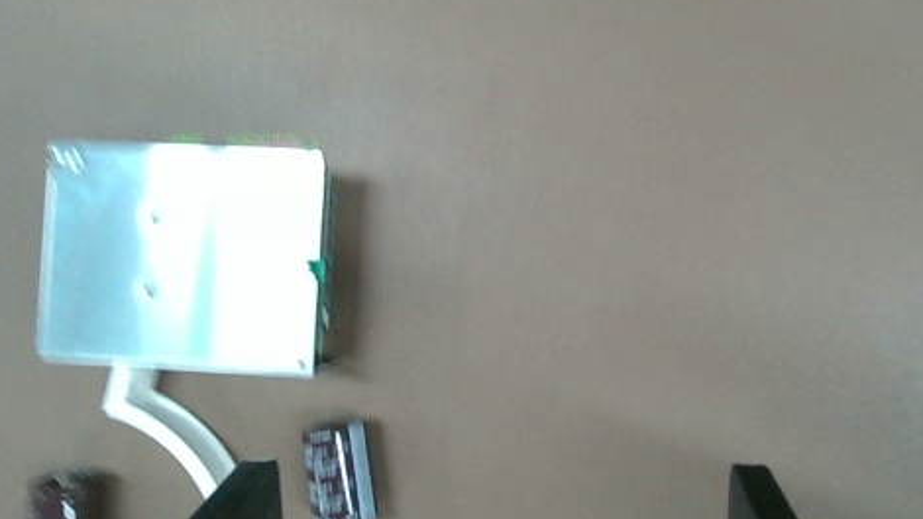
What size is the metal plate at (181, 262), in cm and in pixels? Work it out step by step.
True span ≈ 13.1 cm
Opposite edges: (43, 250), (323, 263)
Span in the image = √((323 − 43)² + (263 − 250)²) = 280 px
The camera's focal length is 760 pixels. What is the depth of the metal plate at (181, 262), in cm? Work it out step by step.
Depth = focal length × true span / span in the image = 760 × 13.1 / 280 = 35.6 cm
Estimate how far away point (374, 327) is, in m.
0.37
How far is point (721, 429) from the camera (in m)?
0.36
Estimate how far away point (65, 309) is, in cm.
34.4
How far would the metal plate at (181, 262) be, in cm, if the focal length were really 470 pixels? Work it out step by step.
Depth = focal length × true span / span in the image = 470 × 13.1 / 280 = 22.0 cm
